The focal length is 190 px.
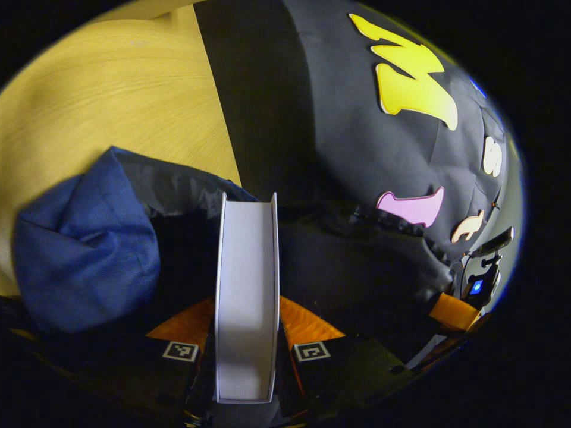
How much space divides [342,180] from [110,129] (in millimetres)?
459

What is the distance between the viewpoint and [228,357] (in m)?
0.080

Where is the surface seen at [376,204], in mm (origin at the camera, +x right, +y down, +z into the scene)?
(262, -32, 494)

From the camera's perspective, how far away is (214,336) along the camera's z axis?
0.083 m

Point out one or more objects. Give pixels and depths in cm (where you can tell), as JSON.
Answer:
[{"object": "blue schoolbag", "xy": [83, 249]}, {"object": "white book", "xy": [247, 267], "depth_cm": 11.2}]

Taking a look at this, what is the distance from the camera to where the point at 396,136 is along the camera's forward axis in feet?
1.186

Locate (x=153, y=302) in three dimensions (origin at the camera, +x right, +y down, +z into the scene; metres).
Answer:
(-0.091, 0.074, 0.096)

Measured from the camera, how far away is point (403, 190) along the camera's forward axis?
18.08 inches

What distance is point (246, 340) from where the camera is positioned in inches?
3.48

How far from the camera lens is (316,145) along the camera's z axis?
0.384 meters

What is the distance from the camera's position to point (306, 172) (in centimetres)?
44.8

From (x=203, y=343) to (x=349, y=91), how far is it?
481 millimetres

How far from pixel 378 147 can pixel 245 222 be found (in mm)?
392

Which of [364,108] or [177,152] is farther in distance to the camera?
[364,108]

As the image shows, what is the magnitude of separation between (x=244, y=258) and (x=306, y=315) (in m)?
0.061

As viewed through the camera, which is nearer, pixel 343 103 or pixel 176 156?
pixel 176 156

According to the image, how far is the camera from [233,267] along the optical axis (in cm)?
11.0

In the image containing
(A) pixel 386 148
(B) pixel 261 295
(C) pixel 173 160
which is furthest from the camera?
(A) pixel 386 148
